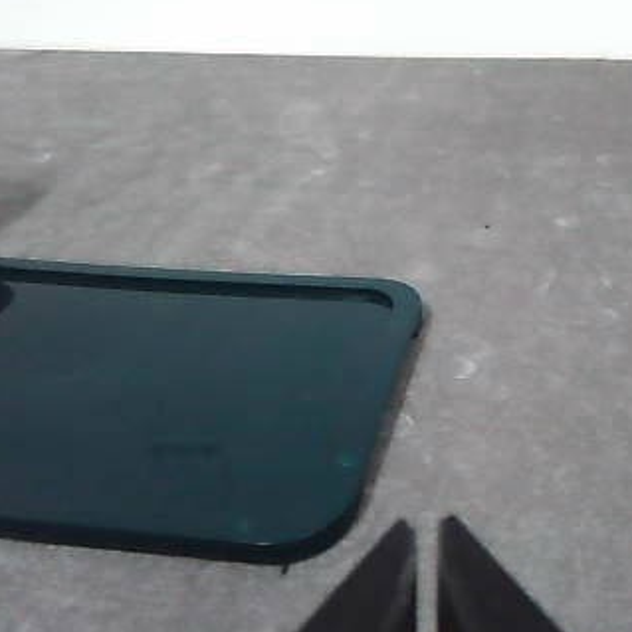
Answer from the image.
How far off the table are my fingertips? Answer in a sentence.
I'd estimate 11.7 centimetres.

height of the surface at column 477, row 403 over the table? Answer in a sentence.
It's 0.0 centimetres up.

